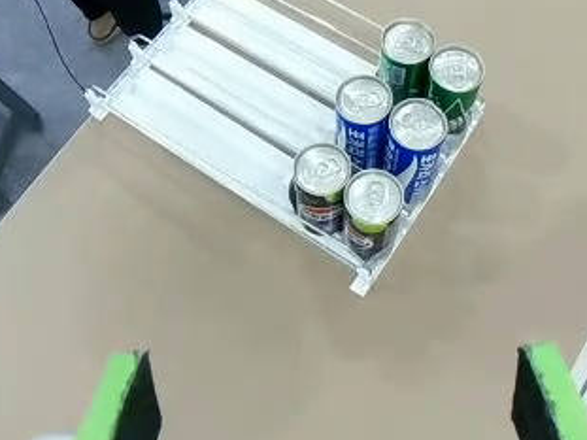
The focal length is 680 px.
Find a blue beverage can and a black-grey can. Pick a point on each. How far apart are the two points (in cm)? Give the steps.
Blue beverage can: at (416, 123), depth ≈ 59.1 cm
Black-grey can: at (457, 68), depth ≈ 61.7 cm
Gap across the image ≈ 6.6 cm
Depth gap = 61.7 − 59.1 = 2.6 cm
Total distance = √(gap across the image² + depth gap²) = √(6.6² + 2.6²) = 7.1 cm
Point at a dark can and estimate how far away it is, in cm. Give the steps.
Location: (374, 191)
Opposite edges: (348, 215), (397, 215)
Span in the image = 397 − 348 = 49 px
Physical span ≈ 4.2 cm
Distance from the camera = focal length × physical span / span in the image = 680 × 4.2 / 49 = 58.3 cm
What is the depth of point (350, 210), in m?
0.579
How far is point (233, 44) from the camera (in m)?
0.792
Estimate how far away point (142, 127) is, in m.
0.746
